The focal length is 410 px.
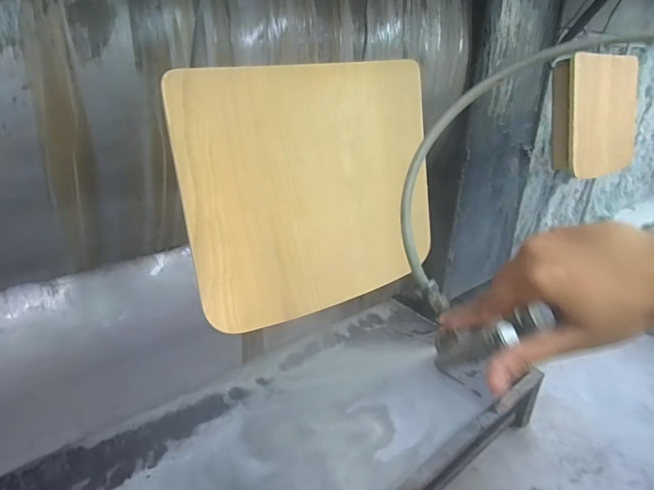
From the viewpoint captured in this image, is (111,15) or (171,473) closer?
(111,15)

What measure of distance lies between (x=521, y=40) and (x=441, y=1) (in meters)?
0.746

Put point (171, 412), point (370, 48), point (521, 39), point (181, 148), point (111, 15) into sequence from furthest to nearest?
point (521, 39), point (171, 412), point (370, 48), point (111, 15), point (181, 148)

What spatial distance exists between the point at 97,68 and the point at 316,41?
0.812 meters

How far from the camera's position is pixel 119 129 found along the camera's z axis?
1239 mm

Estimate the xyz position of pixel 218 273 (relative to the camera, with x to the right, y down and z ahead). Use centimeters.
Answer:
(-15.8, 3.9, 59.6)

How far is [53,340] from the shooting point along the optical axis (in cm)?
170.4

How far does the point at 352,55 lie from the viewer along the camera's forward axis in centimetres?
166.6

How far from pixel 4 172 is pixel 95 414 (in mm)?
1216

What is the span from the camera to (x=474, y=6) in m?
2.100

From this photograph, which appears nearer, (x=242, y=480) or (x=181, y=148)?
(x=181, y=148)

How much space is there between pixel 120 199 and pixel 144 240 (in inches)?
11.30

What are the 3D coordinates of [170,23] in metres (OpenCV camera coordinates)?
(-0.471, -0.670, 1.159)

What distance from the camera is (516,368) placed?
27.0 cm

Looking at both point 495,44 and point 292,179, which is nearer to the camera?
point 292,179

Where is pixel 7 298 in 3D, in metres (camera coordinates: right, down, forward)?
(-1.206, 0.196, 1.547)

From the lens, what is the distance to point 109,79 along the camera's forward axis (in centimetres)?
116.6

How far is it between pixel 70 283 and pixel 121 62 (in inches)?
37.74

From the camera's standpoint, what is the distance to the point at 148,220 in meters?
1.557

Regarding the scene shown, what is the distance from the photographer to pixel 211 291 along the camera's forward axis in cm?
59.4

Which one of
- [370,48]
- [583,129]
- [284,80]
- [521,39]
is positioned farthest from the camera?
[521,39]

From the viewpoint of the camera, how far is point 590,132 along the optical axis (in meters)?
1.348

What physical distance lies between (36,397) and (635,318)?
2.077m
